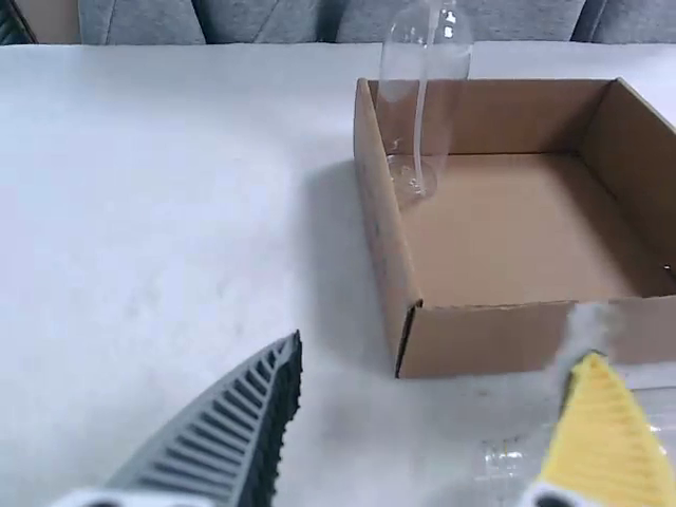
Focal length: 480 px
What's the camera depth reading for the point at <401, 438> in cm? Tell me briefly. Answer: Looks like 17.5 cm.
What's the camera depth reading for the point at <109, 175> in cm? Tell me briefly. Answer: Looks like 27.9 cm.
What's the camera depth reading for the point at <198, 464> in cm? Tell me briefly. Answer: Looks like 8.2 cm.
What's the camera depth reading for the point at <560, 249> in cm? Tell me briefly. Answer: Looks like 24.9 cm.
What's the camera depth reading for the point at <217, 376> in cm? Tell me briefly. Answer: Looks like 19.2 cm.
